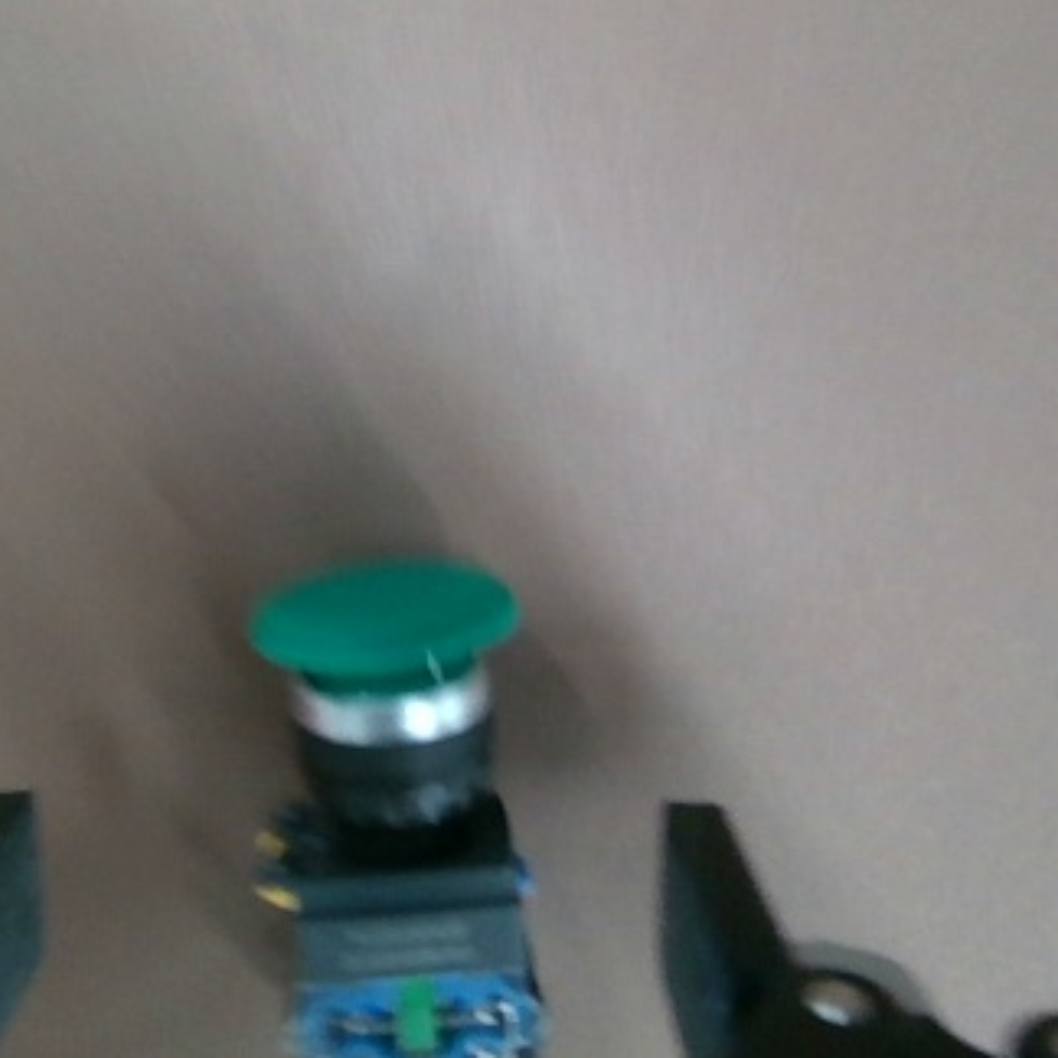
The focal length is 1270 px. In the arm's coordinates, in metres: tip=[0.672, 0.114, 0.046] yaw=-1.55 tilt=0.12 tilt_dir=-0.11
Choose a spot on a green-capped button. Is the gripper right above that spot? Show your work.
Green-capped button: at (393, 628)
Spot straight below the gripper: (364, 802)
Gap right in the image ≈ 0.004 m
Gap up in the image ≈ 0.024 m
Image right, in the arm's axes = (cos(yaw), sin(yaw)) = (cos(-1.55), sin(-1.55)) = (0.021, -1.000)
Image up, in the arm's axes = (-sin(yaw), cos(yaw)) = (1.000, 0.021)
Move = gap right * image right + gap up * image up = 0.004 * (0.021, -1.000) + 0.024 * (1.000, 0.021) = (0.024, -0.003) m
Target = tip + move = (0.672, 0.114) + (0.024, -0.003) = (0.696, 0.111) m
Length of the move = sqrt(0.024^2 + (-0.003)^2) = 0.024 m
Lined up (within 0.02 m)? 0.024 >= 0.02, so no
